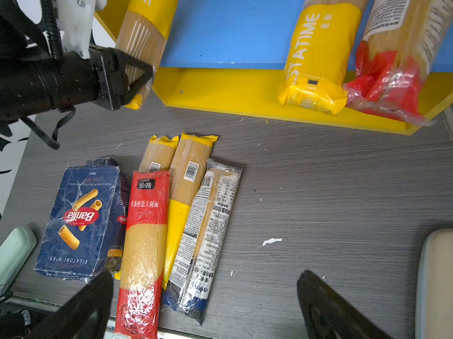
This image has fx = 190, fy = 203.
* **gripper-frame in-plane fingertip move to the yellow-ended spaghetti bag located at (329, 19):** Right by 6 inches, up by 5 inches.
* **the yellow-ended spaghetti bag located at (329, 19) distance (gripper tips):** 12 inches.
